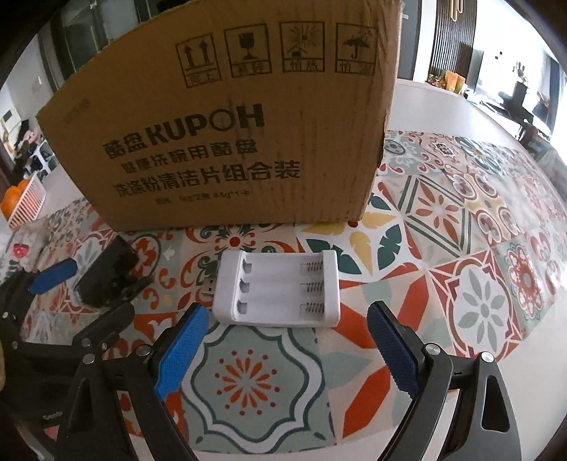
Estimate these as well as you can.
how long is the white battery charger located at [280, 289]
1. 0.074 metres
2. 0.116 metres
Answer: 1.
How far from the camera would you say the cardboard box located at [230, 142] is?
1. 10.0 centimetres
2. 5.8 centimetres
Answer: 1.
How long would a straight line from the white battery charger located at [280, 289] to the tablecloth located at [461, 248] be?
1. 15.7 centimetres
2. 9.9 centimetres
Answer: 1.
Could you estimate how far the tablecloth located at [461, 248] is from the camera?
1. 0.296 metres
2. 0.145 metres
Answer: 2.
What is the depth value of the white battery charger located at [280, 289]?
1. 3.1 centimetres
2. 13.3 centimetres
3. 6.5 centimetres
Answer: 2.
